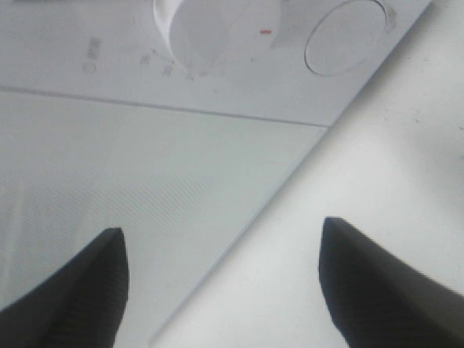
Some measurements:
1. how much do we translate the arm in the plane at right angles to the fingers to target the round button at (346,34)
0.051 m right, 0.060 m up
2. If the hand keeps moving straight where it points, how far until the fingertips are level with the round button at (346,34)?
0.052 m
